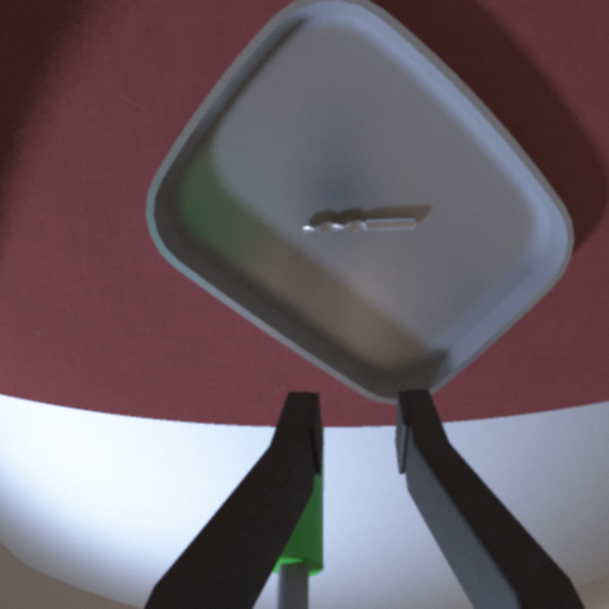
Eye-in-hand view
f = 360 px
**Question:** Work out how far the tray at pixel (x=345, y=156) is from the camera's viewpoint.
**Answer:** 209 mm

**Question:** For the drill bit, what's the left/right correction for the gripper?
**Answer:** Right: 4 mm

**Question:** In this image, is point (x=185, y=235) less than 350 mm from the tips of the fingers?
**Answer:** Yes

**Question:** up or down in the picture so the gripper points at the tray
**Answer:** Up

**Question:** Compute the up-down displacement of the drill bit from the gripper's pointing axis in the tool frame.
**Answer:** Up: 37 mm

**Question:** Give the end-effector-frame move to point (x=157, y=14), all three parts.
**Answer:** Left: 126 mm, up: 188 mm, forward: 126 mm

